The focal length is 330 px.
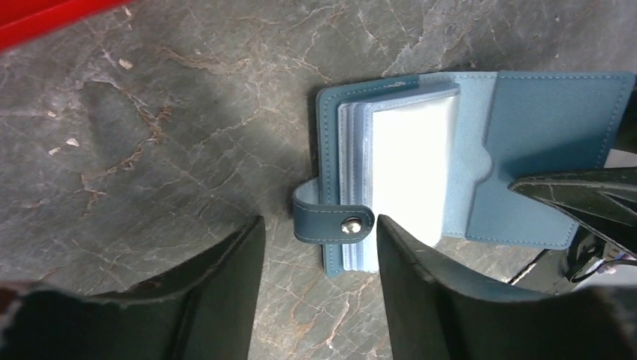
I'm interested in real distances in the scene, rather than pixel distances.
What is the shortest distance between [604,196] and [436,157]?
0.259 feet

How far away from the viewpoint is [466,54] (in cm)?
17.3

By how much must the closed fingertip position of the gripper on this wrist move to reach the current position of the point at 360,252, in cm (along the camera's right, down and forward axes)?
(2.1, 1.9, 2.3)

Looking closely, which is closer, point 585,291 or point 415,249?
point 585,291

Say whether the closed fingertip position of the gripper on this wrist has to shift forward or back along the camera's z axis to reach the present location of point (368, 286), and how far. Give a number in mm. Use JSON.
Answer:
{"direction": "forward", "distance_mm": 59}

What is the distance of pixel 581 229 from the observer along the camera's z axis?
0.330 meters

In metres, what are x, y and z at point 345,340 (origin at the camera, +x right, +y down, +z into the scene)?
(0.015, 0.109, 0.220)

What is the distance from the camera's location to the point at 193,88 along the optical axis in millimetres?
118

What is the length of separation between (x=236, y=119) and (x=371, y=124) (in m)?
0.057

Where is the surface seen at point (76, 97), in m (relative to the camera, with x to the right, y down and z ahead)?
(-0.079, -0.027, 0.103)

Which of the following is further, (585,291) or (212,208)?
(212,208)

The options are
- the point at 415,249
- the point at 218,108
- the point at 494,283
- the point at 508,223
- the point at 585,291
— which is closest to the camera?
the point at 585,291

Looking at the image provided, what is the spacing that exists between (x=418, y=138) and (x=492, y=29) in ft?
0.256

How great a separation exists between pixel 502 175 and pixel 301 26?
0.132 m

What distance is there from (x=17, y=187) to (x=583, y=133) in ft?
0.779

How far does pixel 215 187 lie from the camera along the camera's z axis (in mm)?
136

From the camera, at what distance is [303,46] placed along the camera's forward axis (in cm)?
13.0

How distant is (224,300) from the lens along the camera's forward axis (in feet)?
0.286

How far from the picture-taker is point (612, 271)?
17.26 inches

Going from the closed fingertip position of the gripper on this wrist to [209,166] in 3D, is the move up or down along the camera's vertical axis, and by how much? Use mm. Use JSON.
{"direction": "up", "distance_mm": 24}

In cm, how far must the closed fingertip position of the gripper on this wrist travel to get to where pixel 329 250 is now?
3.0

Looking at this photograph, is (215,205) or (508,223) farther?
(508,223)

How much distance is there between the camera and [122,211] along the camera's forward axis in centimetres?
12.2

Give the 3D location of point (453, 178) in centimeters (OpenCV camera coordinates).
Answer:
(7.5, -0.2, 18.6)

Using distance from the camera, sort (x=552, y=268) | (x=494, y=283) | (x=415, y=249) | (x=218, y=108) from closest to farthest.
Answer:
(x=494, y=283) < (x=415, y=249) < (x=218, y=108) < (x=552, y=268)

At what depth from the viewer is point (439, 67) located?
6.57 inches

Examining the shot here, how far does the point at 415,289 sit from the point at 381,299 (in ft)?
0.479
